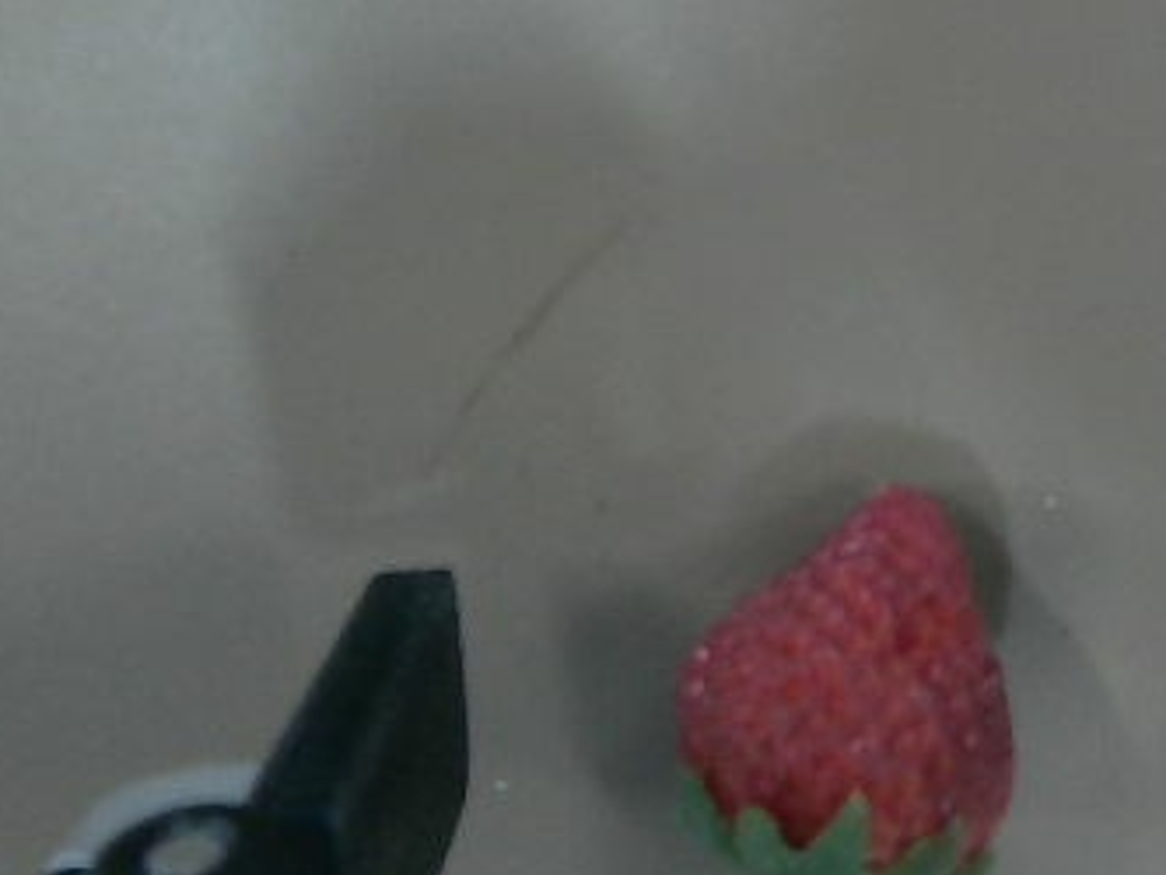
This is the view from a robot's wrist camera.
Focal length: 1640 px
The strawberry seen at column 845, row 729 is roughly 0.03 m across.
